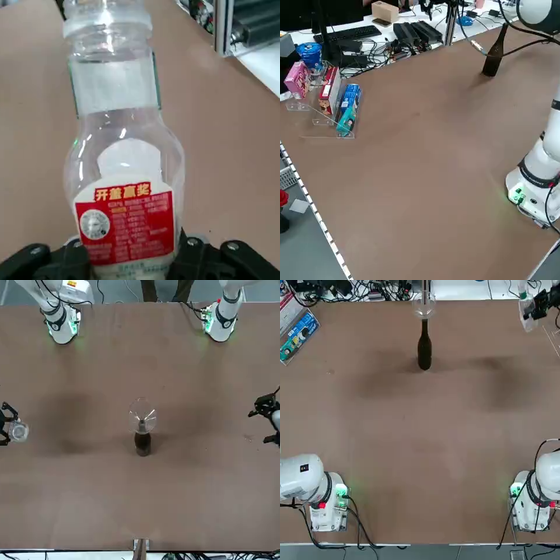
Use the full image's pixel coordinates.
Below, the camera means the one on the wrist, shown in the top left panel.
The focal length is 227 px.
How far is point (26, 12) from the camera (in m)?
1.233
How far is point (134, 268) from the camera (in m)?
0.095
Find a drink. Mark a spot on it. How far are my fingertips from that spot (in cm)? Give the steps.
Where the fingertips would meet: pixel (141, 220), depth ≈ 15.6 cm
Drink: pixel (121, 157), depth ≈ 9.5 cm
Ahead = object depth - fingertip depth = 9.5 - 15.6 = -6.1 cm
Right of the fingertips ≈ -0.5 cm
Down from the fingertips ≈ -4.8 cm
Total distance = √(ahead² + right² + down²) = √((-6.1)² + (-0.5)² + (-4.8)²) = 7.8 cm
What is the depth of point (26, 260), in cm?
9.2
